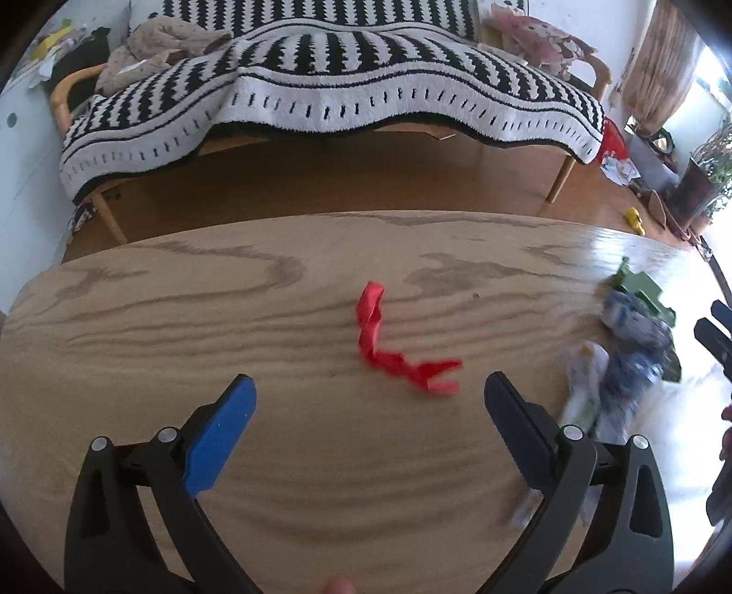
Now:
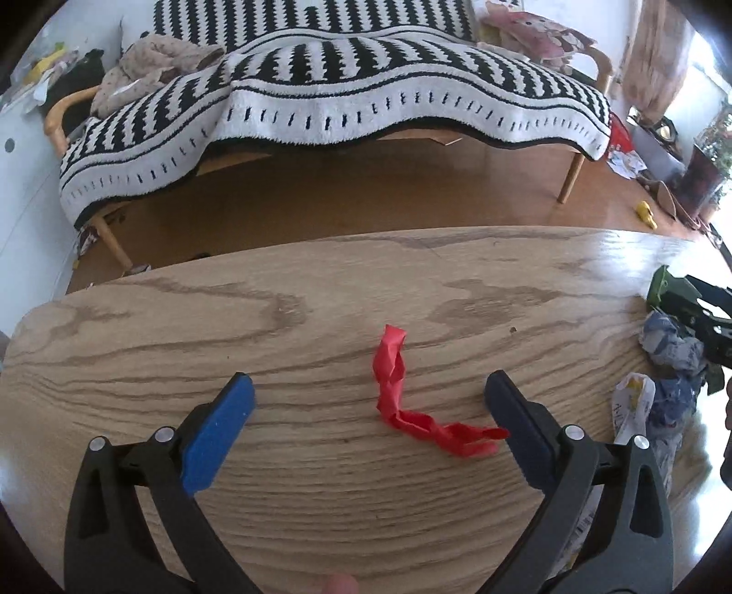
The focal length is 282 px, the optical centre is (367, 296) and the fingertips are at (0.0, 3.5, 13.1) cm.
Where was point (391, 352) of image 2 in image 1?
[371, 302]
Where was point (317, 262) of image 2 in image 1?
[313, 233]
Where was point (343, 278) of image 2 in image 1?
[335, 245]
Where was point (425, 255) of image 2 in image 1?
[405, 231]
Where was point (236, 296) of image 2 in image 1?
[243, 257]
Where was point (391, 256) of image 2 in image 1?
[376, 230]
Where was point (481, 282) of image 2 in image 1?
[451, 256]
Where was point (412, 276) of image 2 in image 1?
[393, 247]
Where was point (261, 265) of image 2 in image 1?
[265, 233]
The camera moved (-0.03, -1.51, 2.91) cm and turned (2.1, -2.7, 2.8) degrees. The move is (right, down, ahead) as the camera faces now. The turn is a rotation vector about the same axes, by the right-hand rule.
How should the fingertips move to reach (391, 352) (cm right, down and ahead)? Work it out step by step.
Same point in image 1: (371, 302)
Lens distortion: small
With the camera's turn undone = (371, 302) rotated by (-2.1, 2.7, -2.8) degrees = (385, 312)
Shift in y = 312 − 352 = -40 px
Pixels from centre = 312 − 296 = 16 px
Depth = (focal length × move down − pixels from centre × move ahead) ÷ shift = (282 × (-1.51) − 16 × 2.91) ÷ (-40) = (-425.82 − 46.56) ÷ (-40) = -472.38 ÷ (-40) = 11.8 cm
Right of the camera = (x − centre x) × depth ÷ focal length = (391 − 367) × 11.8 ÷ 282 = 1.0 cm
Down from the camera = (y − centre y) × depth ÷ focal length = (352 − 296) × 11.8 ÷ 282 = 2.3 cm
From the fingertips = (right, down, depth) − fingertips = (1.0, 2.3, 11.8) − (0.0, 3.5, 13.1) = (1.0, -1.2, -1.3) cm
If I closed now, would that point be between the fingertips? maybe
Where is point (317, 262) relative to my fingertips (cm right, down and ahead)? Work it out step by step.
Same point in image 1: (313, 233)
Lens distortion: too large to triangulate
Depth by eye ≈ 15.2 cm
Right of the camera = (x − centre x) × depth ÷ focal length = (317 − 367) × 15.2 ÷ 282 = -2.7 cm
Down from the camera = (y − centre y) × depth ÷ focal length = (262 − 296) × 15.2 ÷ 282 = -1.8 cm
From the fingertips = (right, down, depth) − fingertips = (-2.7, -1.8, 15.2) − (0.0, 3.5, 13.1) = (-2.7, -5.3, 2.1) cm
If I closed now, would that point be between the fingertips? no
